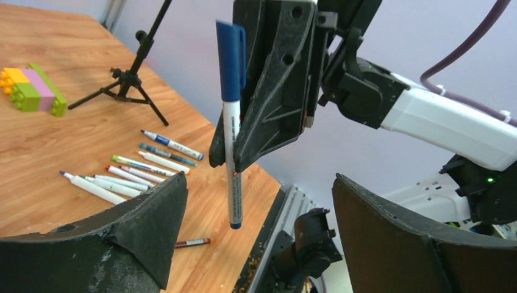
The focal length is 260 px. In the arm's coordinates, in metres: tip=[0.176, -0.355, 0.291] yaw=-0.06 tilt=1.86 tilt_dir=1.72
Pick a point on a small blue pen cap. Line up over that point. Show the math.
Small blue pen cap: at (230, 32)
Where the gripper would land: below the image
Offset right in the image ≈ -0.056 m
Offset up in the image ≈ 0.018 m
Image right, in the arm's axes = (cos(yaw), sin(yaw)) = (cos(-0.06), sin(-0.06)) = (0.998, -0.060)
Image up, in the arm's axes = (-sin(yaw), cos(yaw)) = (0.060, 0.998)
Move = offset right × image right + offset up × image up = -0.056 × (0.998, -0.060) + 0.018 × (0.060, 0.998) = (-0.055, 0.021) m
Target = tip + move = (0.176, -0.355) + (-0.055, 0.021) = (0.121, -0.334) m
Distance to move = √((-0.055)² + 0.021²) = 0.059 m
Lined up already (within 0.02 m)? 0.059 ≥ 0.02, so no
